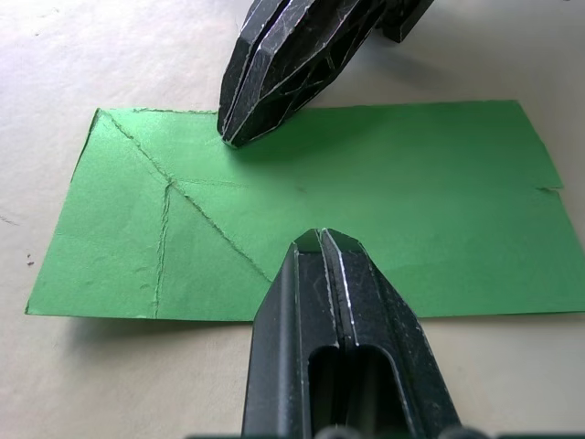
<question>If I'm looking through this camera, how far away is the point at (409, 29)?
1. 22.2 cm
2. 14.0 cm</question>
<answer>2.</answer>
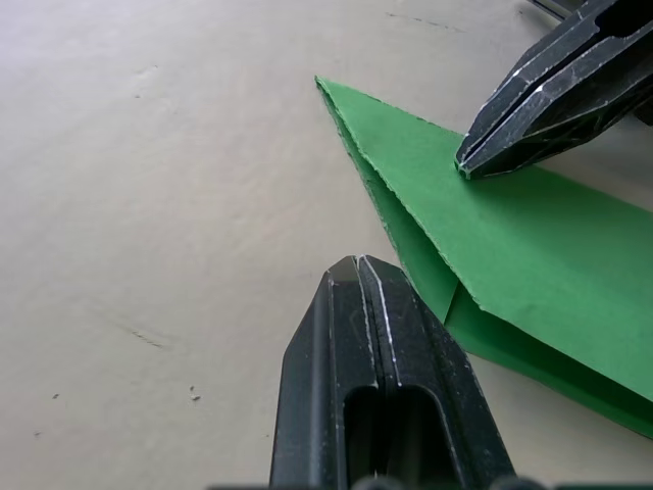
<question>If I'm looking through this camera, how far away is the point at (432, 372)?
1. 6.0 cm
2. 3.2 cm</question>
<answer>1.</answer>
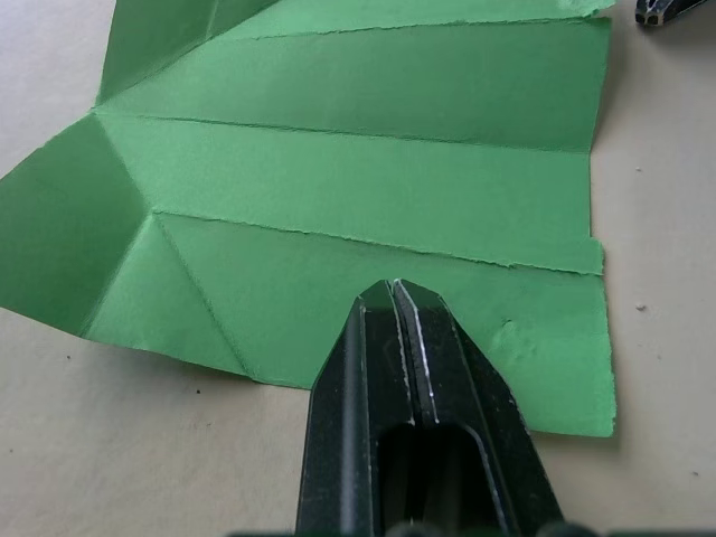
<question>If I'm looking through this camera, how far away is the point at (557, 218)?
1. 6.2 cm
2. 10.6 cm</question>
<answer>2.</answer>
